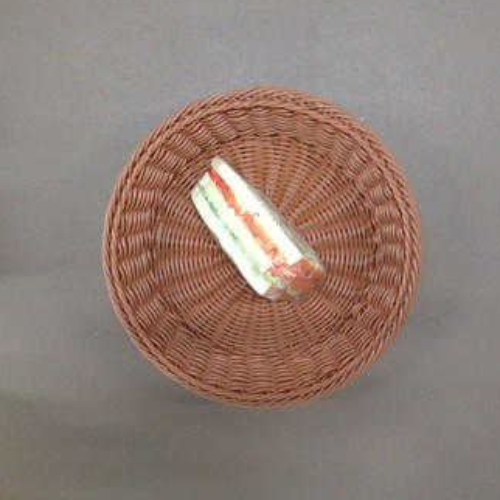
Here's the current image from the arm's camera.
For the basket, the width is 292 mm.
